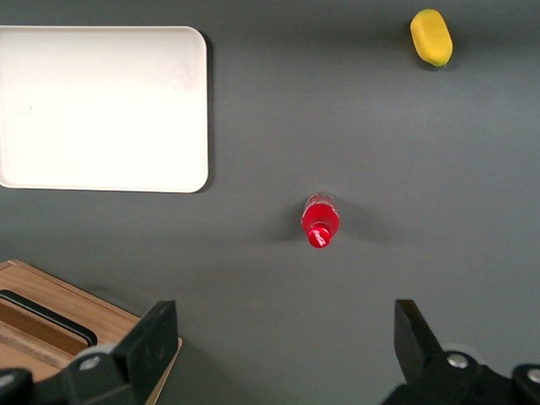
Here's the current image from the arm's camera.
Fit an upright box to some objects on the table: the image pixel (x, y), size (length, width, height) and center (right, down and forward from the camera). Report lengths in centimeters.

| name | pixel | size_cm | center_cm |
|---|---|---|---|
| red bottle | [320, 217] | [4.8, 3.6, 19.1] | [7.2, 1.8, 53.0] |

